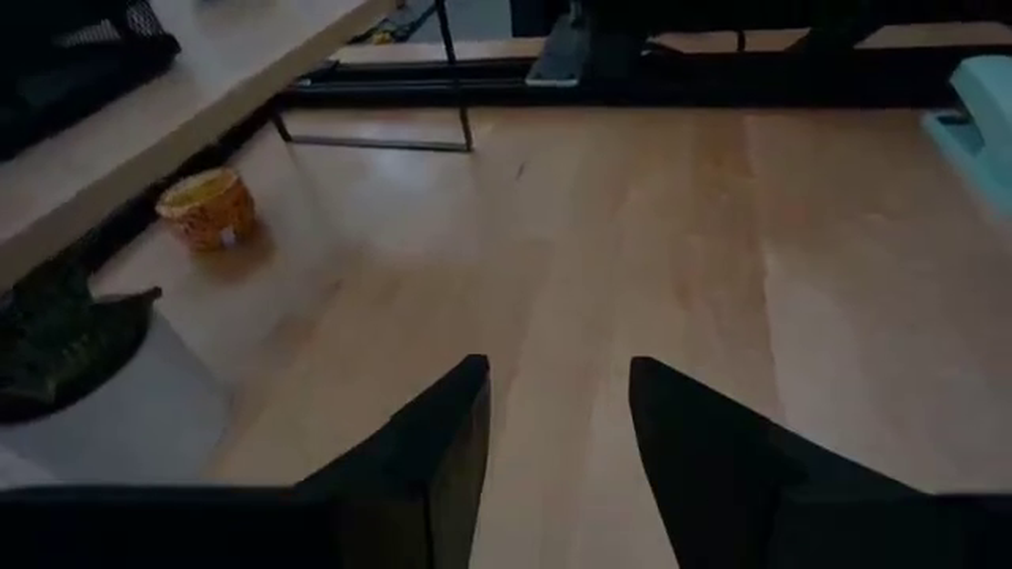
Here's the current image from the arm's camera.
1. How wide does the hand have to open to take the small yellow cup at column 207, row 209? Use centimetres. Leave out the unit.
5.8
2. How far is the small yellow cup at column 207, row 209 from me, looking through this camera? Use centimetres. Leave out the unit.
38.1
